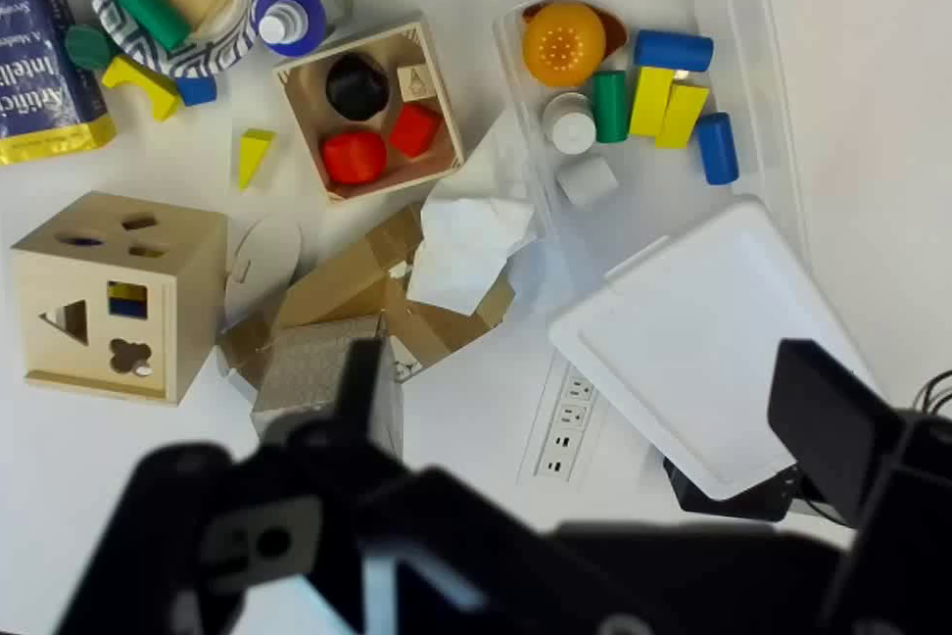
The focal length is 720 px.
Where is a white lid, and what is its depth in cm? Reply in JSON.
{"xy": [673, 334], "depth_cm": 63.7}
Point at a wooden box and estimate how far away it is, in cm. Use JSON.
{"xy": [119, 266], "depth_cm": 59.3}
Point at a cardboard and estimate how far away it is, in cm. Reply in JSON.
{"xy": [351, 288], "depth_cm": 69.0}
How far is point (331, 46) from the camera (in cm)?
62.5
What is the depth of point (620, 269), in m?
0.61
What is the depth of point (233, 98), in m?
0.68
